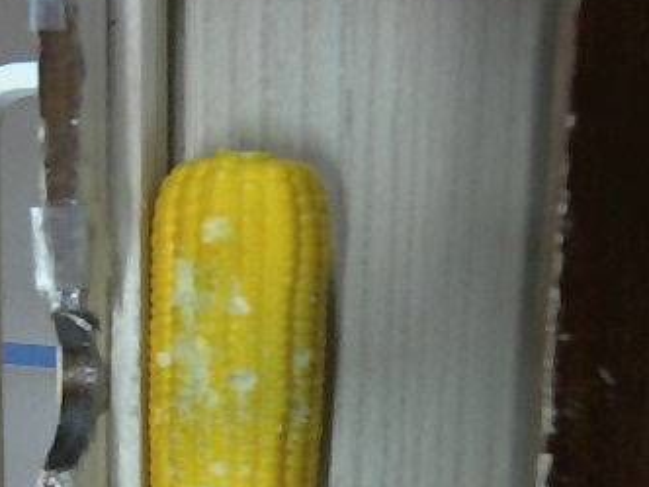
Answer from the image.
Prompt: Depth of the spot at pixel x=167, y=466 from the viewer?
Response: Somewhere near 22.0 centimetres.

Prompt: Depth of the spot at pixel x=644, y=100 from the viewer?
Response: Somewhere near 19.8 centimetres.

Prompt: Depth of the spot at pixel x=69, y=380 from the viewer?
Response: Somewhere near 22.2 centimetres.

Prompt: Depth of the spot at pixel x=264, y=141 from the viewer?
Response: Somewhere near 24.0 centimetres.

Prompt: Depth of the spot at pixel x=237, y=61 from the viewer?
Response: Somewhere near 24.2 centimetres.

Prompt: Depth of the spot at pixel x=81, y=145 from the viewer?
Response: Somewhere near 21.3 centimetres.

